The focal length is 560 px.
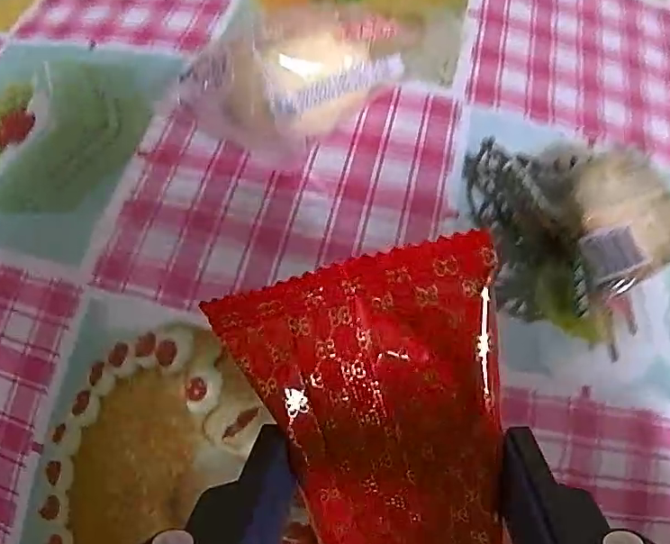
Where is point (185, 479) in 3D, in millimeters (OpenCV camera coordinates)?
(-50, 66, 166)

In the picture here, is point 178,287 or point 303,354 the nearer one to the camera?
point 303,354

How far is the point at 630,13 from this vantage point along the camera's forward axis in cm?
26.8

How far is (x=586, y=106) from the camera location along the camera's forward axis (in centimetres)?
24.2

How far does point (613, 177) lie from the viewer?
7.87 inches

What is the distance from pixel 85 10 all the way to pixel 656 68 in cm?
31.8

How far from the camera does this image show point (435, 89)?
240mm

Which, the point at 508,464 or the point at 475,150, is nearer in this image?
the point at 508,464

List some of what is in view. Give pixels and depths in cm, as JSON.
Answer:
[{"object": "red foil snack packet", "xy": [394, 447], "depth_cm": 10.6}]

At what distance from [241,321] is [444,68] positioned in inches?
7.20

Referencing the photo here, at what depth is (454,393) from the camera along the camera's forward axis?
104 millimetres

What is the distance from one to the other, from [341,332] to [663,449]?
0.15 meters

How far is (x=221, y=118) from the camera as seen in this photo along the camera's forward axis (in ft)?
0.69

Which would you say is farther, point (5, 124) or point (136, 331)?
point (5, 124)

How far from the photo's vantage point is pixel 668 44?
0.26 m

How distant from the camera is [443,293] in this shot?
0.10m

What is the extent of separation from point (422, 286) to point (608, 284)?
0.409ft

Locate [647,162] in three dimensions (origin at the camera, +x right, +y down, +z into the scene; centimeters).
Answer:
(14.9, -5.5, 23.2)
